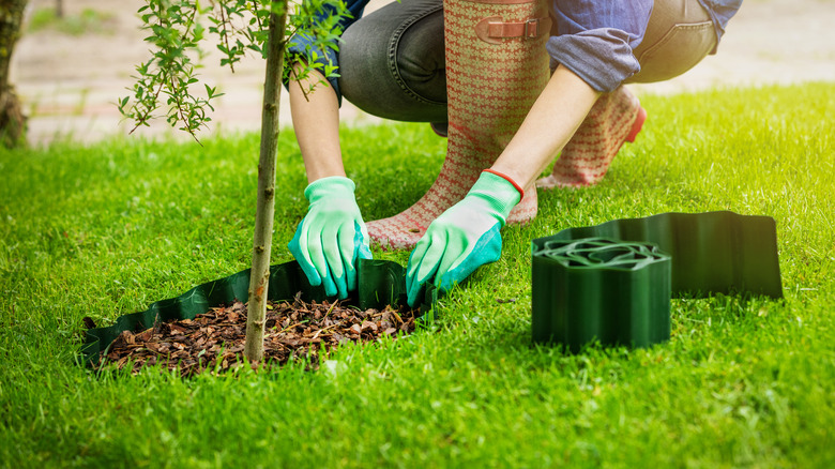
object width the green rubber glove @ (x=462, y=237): 0.10 metres
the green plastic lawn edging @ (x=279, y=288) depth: 1.64 metres
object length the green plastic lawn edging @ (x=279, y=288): 0.48 metres
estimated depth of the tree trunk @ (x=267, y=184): 1.37 metres
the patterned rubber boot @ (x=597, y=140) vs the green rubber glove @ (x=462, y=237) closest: the green rubber glove
